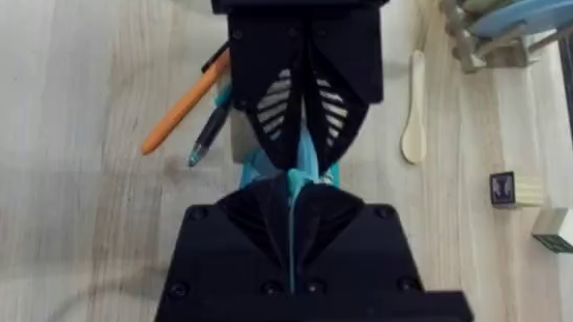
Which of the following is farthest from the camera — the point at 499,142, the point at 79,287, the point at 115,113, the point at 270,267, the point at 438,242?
the point at 499,142

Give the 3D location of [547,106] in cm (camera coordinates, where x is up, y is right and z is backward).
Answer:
(5.8, 27.4, -39.6)

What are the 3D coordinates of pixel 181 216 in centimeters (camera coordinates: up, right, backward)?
(-4.4, -8.2, -29.6)

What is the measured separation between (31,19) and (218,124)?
0.547ft

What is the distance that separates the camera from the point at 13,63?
28.8cm

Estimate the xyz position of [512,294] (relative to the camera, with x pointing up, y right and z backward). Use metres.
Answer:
(-0.123, 0.207, -0.348)

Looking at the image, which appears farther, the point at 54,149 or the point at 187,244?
the point at 54,149

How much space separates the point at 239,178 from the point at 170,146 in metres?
0.061

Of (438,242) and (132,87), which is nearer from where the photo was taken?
(132,87)

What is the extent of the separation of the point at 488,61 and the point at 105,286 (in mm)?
405

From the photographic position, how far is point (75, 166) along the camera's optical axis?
0.937 feet

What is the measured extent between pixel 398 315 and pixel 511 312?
31.4cm

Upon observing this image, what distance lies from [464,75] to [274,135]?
254 millimetres

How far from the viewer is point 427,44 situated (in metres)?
0.376

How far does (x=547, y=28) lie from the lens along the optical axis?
1.140 feet

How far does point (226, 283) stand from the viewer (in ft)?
0.396

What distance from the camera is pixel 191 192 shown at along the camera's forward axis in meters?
0.301

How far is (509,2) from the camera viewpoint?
31.8cm

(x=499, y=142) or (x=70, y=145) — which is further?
(x=499, y=142)

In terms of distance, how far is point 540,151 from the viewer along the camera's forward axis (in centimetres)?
38.3

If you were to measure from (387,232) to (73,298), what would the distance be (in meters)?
0.240

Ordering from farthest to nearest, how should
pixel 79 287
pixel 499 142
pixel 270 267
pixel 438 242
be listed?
1. pixel 499 142
2. pixel 438 242
3. pixel 79 287
4. pixel 270 267

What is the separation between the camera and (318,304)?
4.11 inches
